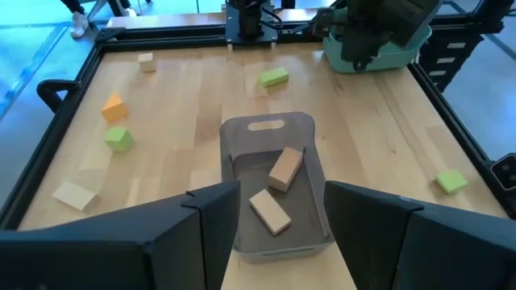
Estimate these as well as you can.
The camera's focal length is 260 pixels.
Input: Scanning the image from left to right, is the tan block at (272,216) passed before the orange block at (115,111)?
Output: No.
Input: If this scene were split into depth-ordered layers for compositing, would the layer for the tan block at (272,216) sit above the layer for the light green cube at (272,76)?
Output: Yes.
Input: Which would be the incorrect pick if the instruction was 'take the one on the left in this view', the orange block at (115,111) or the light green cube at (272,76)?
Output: The light green cube.
